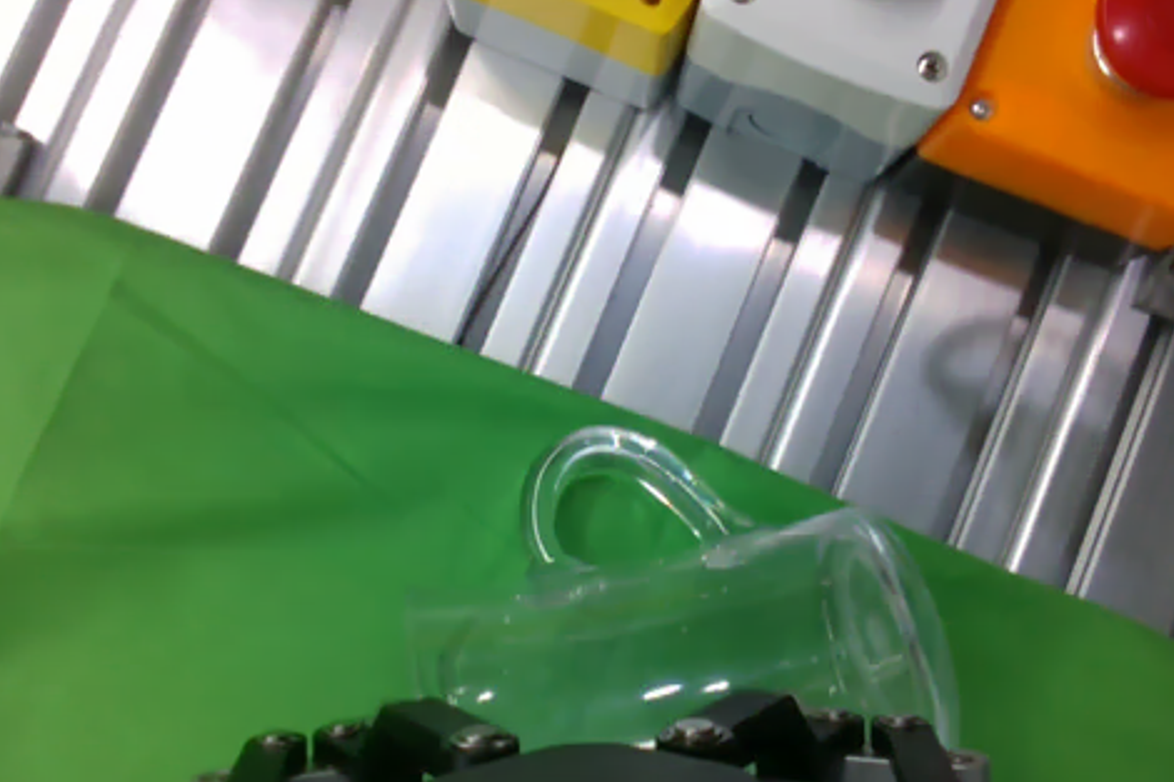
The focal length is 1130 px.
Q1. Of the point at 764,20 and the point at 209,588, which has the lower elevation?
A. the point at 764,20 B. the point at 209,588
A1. B. the point at 209,588

